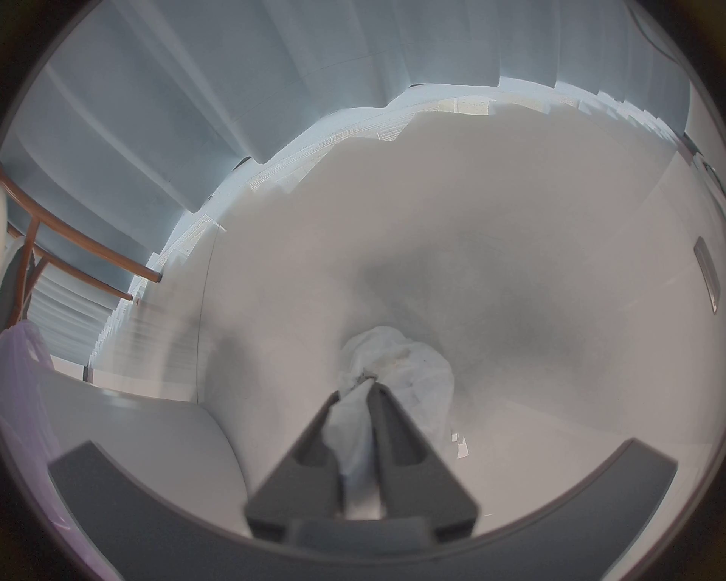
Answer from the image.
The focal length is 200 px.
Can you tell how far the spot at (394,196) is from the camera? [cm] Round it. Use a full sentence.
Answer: Looking through the camera, the spot at (394,196) is about 19 cm away.
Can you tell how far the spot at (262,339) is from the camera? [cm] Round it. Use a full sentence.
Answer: Looking through the camera, the spot at (262,339) is about 19 cm away.
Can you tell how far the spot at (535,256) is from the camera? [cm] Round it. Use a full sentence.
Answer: Looking through the camera, the spot at (535,256) is about 13 cm away.
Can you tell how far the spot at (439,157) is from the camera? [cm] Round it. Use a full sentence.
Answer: Looking through the camera, the spot at (439,157) is about 20 cm away.
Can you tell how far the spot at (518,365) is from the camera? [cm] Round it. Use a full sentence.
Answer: Looking through the camera, the spot at (518,365) is about 11 cm away.
